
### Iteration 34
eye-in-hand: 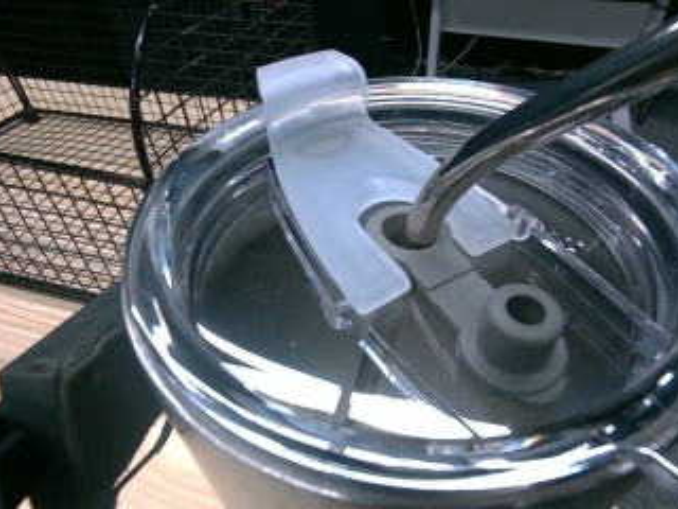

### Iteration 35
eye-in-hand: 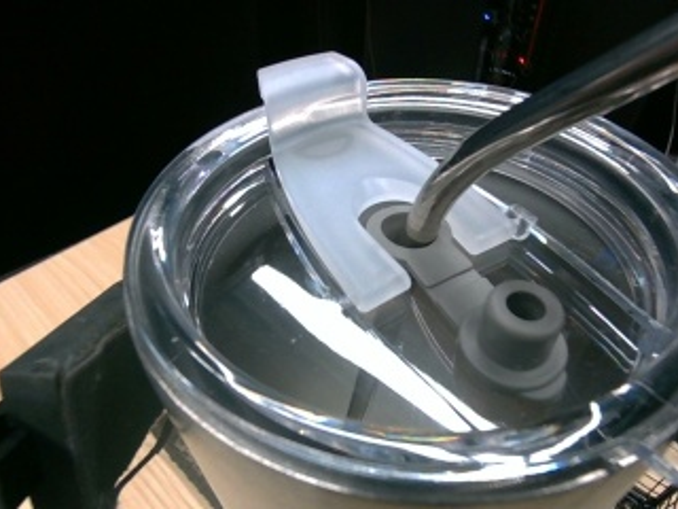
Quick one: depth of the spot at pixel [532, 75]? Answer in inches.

approx. 65.9in

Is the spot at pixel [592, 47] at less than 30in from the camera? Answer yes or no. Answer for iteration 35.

no

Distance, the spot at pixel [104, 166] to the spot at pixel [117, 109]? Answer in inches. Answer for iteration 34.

approx. 4.3in

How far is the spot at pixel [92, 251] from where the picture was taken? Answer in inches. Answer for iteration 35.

approx. 20.8in

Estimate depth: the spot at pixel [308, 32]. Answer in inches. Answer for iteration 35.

approx. 57.3in

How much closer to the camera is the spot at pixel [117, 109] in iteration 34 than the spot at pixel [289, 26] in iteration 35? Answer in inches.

37.5in

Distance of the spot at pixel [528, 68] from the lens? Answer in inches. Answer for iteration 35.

approx. 65.3in

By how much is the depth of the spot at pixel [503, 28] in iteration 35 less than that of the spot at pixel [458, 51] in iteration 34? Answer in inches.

10.8in

